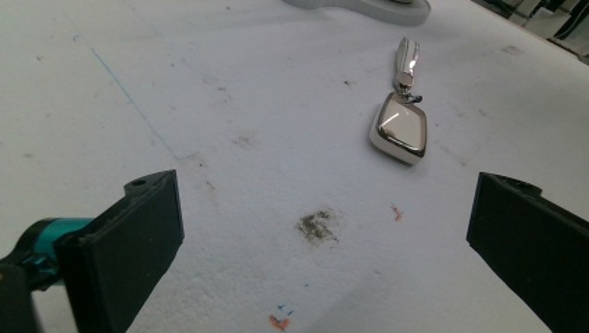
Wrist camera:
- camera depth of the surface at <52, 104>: 18 centimeters
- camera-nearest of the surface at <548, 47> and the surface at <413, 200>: the surface at <413, 200>
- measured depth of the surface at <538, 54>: 48 centimeters
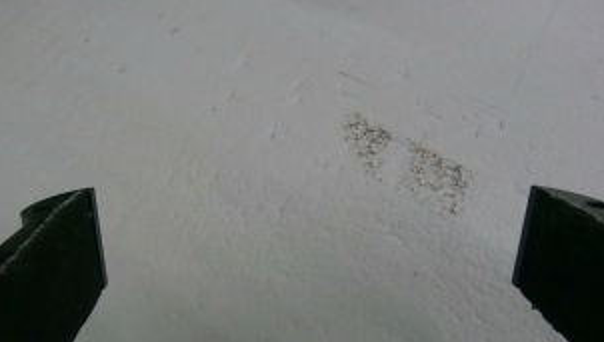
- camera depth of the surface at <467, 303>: 14 centimeters
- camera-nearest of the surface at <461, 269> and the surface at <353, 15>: the surface at <461, 269>
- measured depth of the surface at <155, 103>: 18 centimeters
